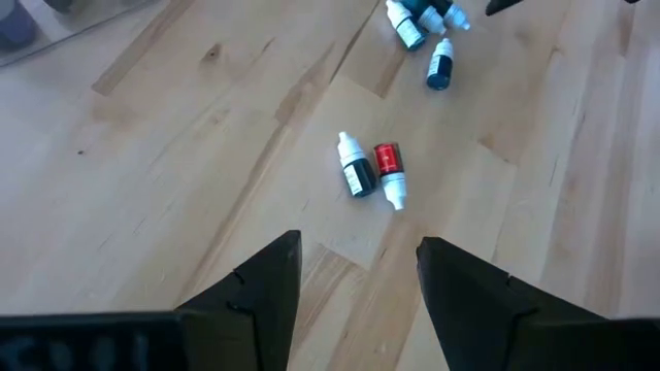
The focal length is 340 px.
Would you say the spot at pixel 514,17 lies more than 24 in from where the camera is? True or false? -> false
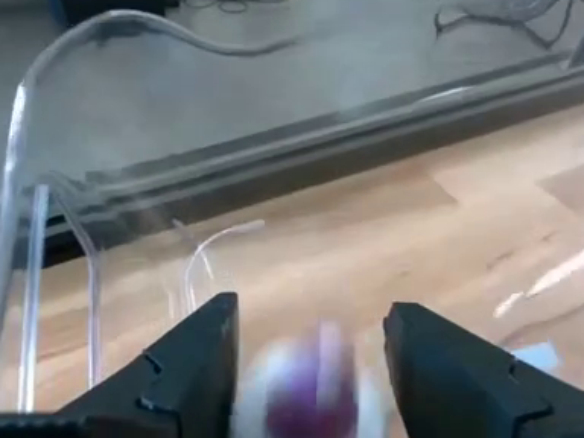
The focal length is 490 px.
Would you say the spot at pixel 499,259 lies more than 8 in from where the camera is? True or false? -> true
